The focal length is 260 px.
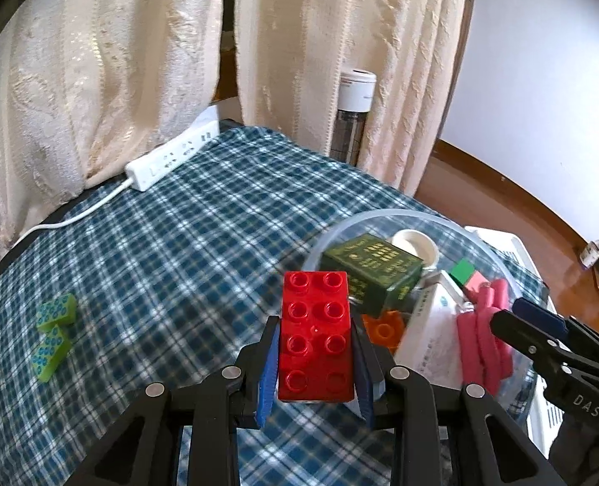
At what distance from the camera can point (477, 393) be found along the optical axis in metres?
0.056

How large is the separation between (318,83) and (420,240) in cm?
38.7

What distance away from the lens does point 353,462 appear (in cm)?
12.7

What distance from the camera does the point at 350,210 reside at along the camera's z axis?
1.003ft

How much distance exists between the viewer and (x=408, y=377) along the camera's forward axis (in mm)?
71

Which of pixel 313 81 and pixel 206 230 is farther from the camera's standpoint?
pixel 313 81

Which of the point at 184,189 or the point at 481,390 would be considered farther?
the point at 184,189

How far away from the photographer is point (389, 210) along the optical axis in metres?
0.260

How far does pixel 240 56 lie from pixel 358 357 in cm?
51.9

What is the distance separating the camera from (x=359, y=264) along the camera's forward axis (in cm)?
19.0

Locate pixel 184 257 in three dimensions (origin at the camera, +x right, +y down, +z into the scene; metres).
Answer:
(-0.118, 0.014, 0.247)

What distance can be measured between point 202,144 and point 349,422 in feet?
1.450

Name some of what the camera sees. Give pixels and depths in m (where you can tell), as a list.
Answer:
- plaid tablecloth (179, 245): 0.259 m
- clear plastic bowl (396, 218)
- white cup (415, 245): 0.244 m
- red building brick (315, 341): 0.104 m
- orange brick (384, 329): 0.180 m
- white carton (431, 337): 0.155 m

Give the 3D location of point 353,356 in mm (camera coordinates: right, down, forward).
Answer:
(22, 47, 99)

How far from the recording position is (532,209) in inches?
66.17

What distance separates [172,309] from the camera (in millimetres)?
206

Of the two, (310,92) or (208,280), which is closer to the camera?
(208,280)

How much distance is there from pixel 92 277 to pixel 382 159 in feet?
3.889
